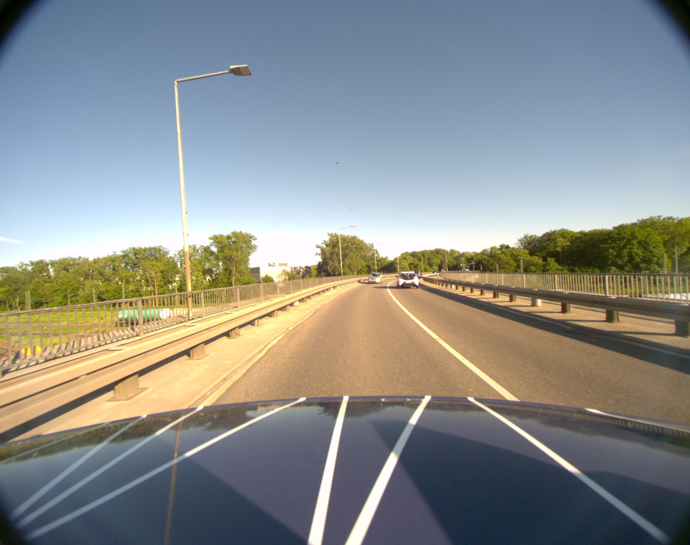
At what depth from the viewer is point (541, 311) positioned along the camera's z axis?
8230 millimetres

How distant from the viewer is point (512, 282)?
1470 centimetres

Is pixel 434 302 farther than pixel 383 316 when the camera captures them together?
Yes

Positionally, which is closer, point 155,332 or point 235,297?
point 155,332

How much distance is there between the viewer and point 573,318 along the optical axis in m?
6.98

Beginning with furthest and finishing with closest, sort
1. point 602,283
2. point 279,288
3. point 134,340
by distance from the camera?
point 279,288, point 602,283, point 134,340

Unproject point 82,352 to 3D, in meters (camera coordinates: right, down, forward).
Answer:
(-5.33, 1.55, 4.89)

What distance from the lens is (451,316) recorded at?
8.29m

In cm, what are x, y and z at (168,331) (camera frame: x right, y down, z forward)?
(-542, 171, 736)

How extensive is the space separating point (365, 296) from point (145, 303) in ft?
35.8

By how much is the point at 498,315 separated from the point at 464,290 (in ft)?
22.8

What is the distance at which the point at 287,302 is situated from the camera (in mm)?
8593

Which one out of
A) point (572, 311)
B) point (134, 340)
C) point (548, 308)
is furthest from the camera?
point (548, 308)

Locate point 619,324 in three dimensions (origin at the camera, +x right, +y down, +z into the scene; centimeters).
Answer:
(685, 123, 607)

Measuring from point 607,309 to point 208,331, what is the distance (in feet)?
29.0

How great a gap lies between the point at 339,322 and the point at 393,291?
10.6 meters

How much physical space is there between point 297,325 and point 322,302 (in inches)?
196

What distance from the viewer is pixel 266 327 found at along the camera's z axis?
7.24m

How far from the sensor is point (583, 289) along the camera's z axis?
979 cm

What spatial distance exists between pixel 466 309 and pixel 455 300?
3.02 metres

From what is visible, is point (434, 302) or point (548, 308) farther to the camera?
point (434, 302)

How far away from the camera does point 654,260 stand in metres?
78.6

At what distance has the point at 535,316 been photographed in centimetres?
769
